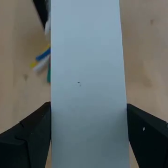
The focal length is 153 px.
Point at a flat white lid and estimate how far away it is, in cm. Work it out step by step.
Position in the image: (85, 70)
Edge pixels: (51, 84), (125, 83)
Size in the image = sqrt((125 - 51)^2 + (84 - 83)^2) = 74 px
True size ≈ 5.1 cm
Distance from the camera = focal length * true size / size in the image = 153 * 5.1 / 74 = 10.5 cm
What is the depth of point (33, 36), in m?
0.212
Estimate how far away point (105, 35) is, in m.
0.111
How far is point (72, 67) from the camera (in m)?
0.106
